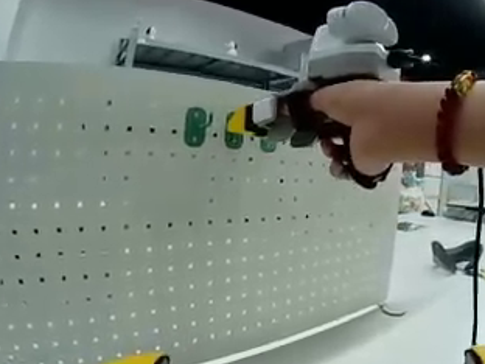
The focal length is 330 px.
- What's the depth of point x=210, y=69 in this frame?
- 272.7 centimeters
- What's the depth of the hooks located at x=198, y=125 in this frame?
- 37.4 centimeters
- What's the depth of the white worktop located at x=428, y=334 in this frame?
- 45.7 centimeters
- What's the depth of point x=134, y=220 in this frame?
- 34.6 centimeters
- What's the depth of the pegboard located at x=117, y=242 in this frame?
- 33.8 centimeters
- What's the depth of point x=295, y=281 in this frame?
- 47.2 centimeters
